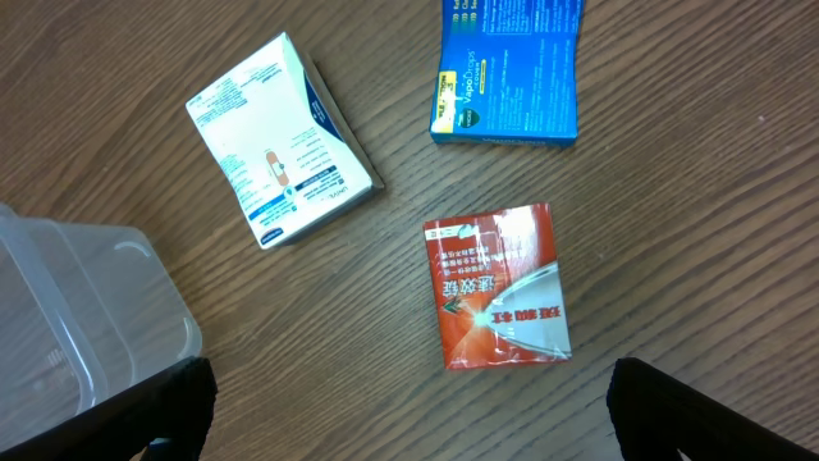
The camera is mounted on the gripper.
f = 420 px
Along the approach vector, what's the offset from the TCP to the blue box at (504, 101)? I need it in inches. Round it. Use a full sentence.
The along-axis distance from the fingertips to the blue box at (504, 101) works out to 7 inches.
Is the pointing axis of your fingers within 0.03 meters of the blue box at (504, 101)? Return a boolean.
False
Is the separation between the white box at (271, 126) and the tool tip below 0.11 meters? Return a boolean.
False
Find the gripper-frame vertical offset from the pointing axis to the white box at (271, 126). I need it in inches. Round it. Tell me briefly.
It's 1 inch up.
